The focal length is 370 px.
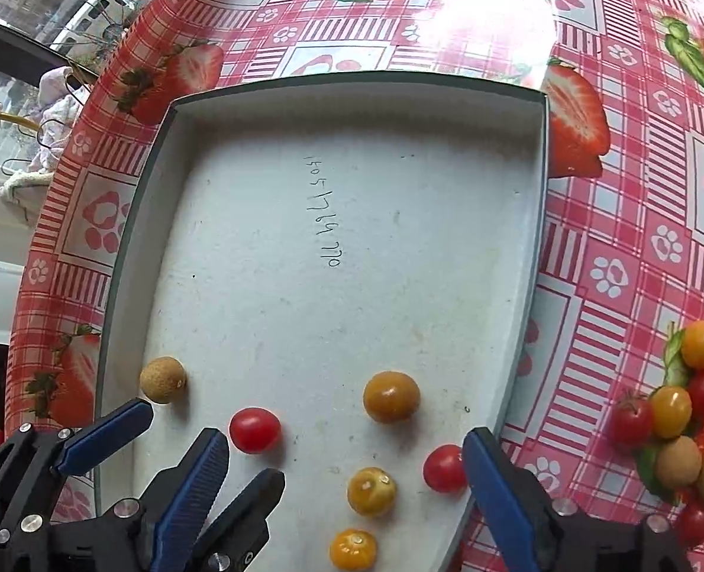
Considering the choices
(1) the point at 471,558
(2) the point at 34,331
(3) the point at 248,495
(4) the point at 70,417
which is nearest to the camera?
(3) the point at 248,495

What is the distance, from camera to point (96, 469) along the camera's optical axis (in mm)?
166

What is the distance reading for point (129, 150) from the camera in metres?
0.216

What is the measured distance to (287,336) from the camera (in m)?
0.169

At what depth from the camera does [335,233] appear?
0.554 feet

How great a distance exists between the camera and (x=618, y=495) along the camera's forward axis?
0.111 meters

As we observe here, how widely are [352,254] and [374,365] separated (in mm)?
50

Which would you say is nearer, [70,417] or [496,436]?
[496,436]

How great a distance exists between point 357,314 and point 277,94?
4.76 inches

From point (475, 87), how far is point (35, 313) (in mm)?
292

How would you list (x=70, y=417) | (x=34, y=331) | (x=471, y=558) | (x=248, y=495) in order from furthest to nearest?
(x=70, y=417) > (x=34, y=331) > (x=471, y=558) > (x=248, y=495)

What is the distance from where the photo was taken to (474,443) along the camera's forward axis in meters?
0.098

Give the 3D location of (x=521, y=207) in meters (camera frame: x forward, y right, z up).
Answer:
(0.144, 0.073, 0.036)

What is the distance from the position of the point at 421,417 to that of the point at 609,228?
0.121 metres

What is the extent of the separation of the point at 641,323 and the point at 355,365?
13.2 centimetres

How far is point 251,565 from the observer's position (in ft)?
0.512

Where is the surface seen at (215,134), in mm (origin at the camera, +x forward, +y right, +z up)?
(208, -86, 99)

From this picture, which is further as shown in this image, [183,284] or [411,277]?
[183,284]

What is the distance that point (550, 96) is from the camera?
15.1 centimetres

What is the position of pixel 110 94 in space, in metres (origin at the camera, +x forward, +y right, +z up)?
(0.194, -0.169, 0.146)

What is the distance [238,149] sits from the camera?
199 mm

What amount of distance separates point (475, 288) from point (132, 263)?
0.185 m

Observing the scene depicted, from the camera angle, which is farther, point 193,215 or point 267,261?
point 193,215
